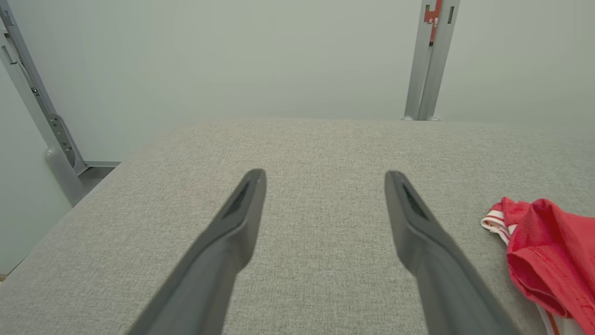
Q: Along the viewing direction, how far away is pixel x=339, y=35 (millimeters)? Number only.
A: 683
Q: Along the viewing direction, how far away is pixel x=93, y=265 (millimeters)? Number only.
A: 265
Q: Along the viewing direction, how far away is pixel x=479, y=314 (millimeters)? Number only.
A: 58
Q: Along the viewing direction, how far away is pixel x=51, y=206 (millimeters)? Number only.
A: 710
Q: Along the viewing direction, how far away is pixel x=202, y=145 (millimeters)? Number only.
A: 426
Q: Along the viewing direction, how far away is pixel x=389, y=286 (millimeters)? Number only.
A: 222
